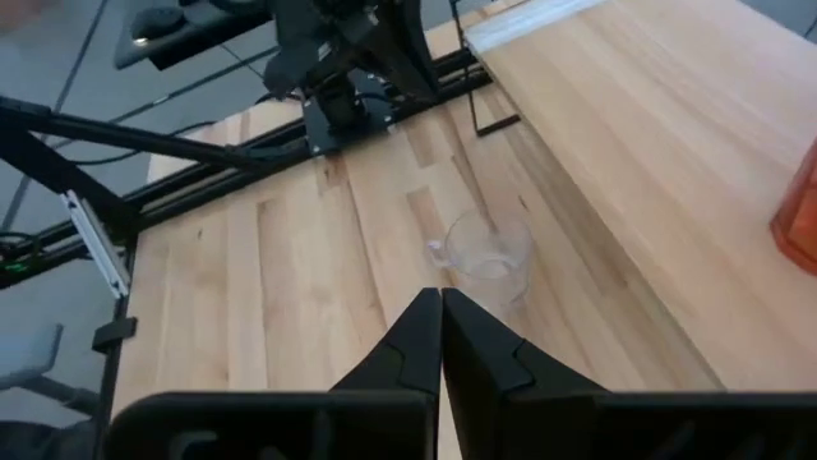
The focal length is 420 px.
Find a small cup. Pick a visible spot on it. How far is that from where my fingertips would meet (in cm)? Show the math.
Where the fingertips would meet: at (445, 303), depth ~ 10.9 cm
Small cup: at (483, 249), depth ~ 44.7 cm
Ahead = object depth - fingertip depth = 44.7 - 10.9 = 33.8 cm
Right of the fingertips ~ 7.3 cm
Down from the fingertips ~ 0.0 cm
Distance = sqrt(ahead**2 + right**2 + down**2) = sqrt(33.8**2 + 7.3**2 + 0.0**2) = 34.6 cm
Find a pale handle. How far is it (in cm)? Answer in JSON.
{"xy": [438, 253], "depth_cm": 45.9}
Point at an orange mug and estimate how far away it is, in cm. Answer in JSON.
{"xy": [795, 219], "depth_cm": 22.1}
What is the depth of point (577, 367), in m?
0.361
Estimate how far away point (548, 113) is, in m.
0.327
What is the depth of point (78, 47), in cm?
295.1
